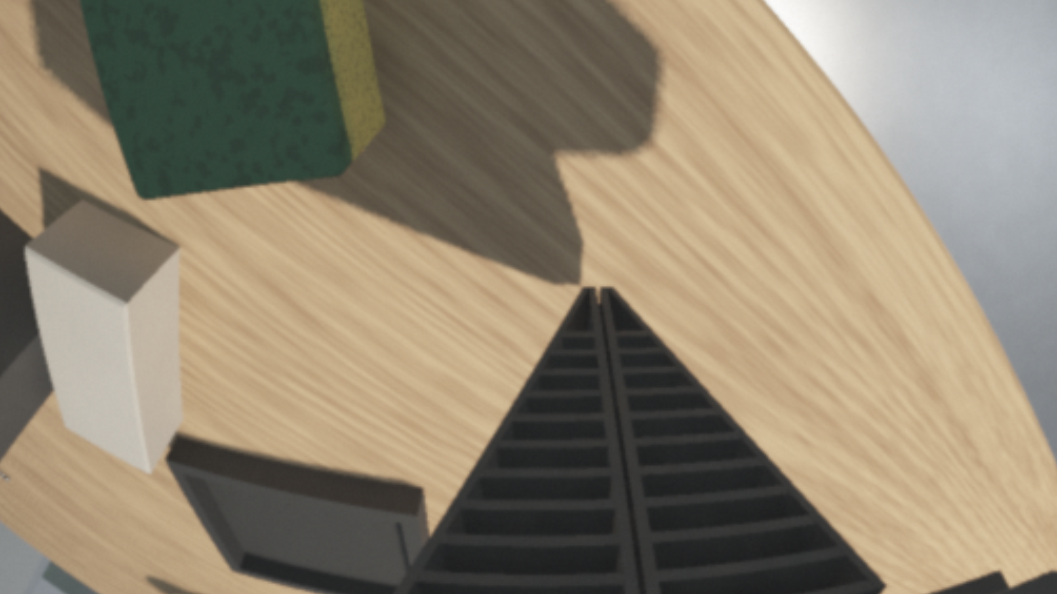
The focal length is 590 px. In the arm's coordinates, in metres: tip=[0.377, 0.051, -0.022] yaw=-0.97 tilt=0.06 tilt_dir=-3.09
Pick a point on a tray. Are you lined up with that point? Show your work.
Tray: pixel (300, 531)
Going straight down, the gripper lands at: (595, 279)
Offset right in the image ≈ -0.123 m
Offset up in the image ≈ -0.135 m
Image right, in the arm's axes = (cos(yaw), sin(yaw)) = (cos(-0.97), sin(-0.97)) = (0.565, -0.825)
Image up, in the arm's axes = (-sin(yaw), cos(yaw)) = (0.825, 0.565)
Move = offset right * image right + offset up * image up = -0.123 * (0.565, -0.825) + (-0.135) * (0.825, 0.565) = (-0.181, 0.025) m
New position = tip + move = (0.377, 0.051) + (-0.181, 0.025) = (0.196, 0.076) m
Distance to move = sqrt((-0.181)^2 + 0.025^2) = 0.183 m
Lined up (within 0.02 m)? 0.183 >= 0.02, so no
